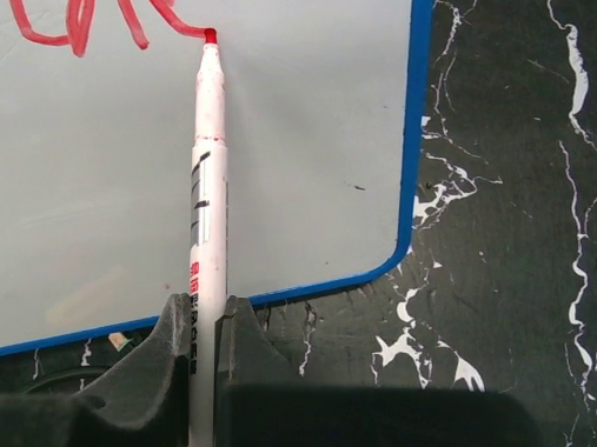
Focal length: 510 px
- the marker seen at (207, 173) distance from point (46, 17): 58 mm
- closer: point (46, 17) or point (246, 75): point (46, 17)
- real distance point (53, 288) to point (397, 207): 148 mm
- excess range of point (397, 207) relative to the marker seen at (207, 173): 65 mm
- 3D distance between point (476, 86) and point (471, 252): 87 mm
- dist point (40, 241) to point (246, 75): 110 mm
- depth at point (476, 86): 278 mm
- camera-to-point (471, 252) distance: 261 mm
